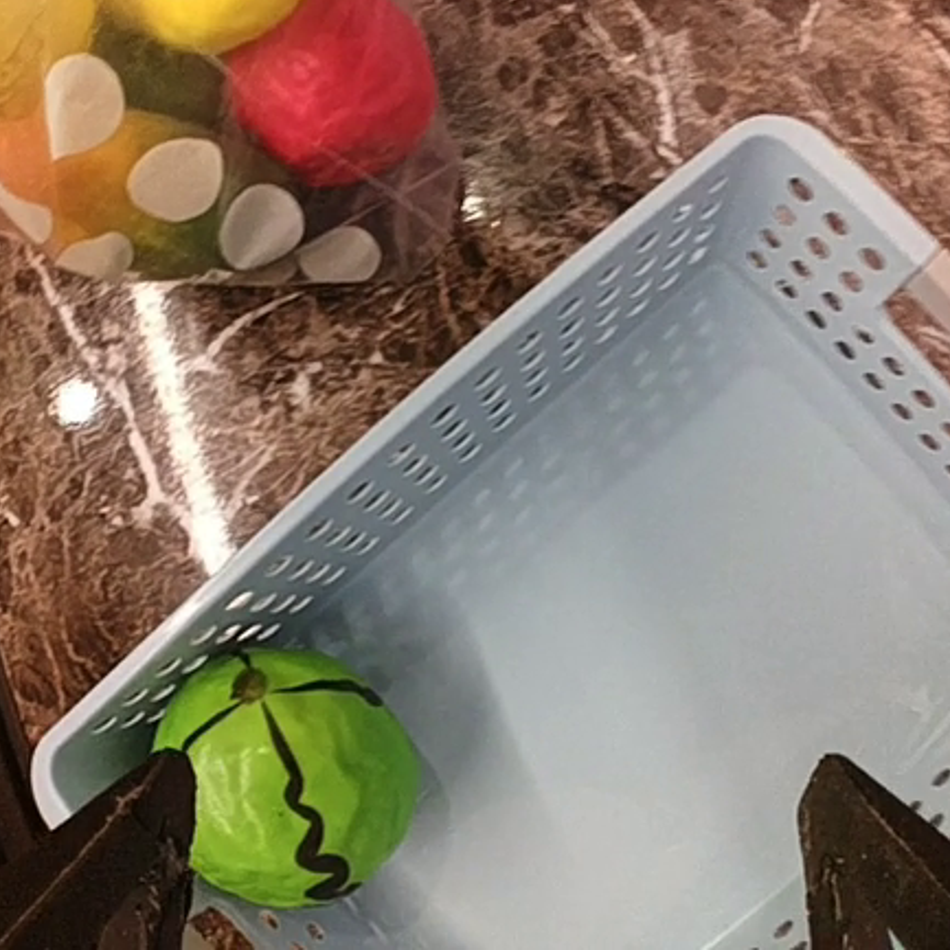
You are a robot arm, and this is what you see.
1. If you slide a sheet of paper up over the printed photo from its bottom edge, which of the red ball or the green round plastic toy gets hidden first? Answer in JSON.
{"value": "the green round plastic toy"}
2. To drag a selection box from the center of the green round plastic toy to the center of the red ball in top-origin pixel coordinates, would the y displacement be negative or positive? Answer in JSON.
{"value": "negative"}
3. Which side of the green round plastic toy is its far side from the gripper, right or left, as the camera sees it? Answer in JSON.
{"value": "left"}
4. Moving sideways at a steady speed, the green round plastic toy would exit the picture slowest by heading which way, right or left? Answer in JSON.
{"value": "right"}
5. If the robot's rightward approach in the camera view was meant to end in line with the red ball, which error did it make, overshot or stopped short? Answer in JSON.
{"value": "overshot"}
